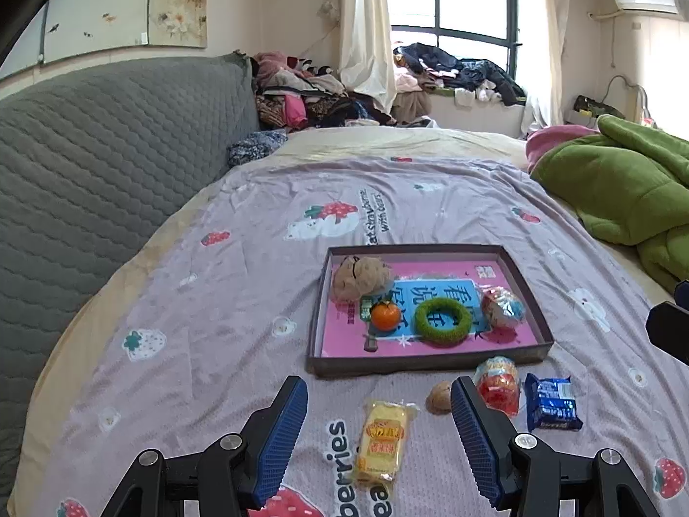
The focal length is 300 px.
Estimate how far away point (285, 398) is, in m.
0.099
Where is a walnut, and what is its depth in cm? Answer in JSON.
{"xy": [438, 398], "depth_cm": 29.3}
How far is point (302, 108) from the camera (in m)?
1.505
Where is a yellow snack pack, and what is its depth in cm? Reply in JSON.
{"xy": [382, 443], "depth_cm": 25.5}
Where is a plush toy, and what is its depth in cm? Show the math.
Pixel: (360, 275)
Endpoints: (331, 280), (395, 278)
Span in pixels = √((395 − 331)² + (280 − 278)²) = 64 px
Real span ≈ 9.1 cm
Depth = focal length × real span / span in pixels = 300 × 9.1 / 64 = 42.7 cm
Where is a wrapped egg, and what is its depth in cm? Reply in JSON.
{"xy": [504, 309], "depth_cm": 35.5}
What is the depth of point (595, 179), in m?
0.594
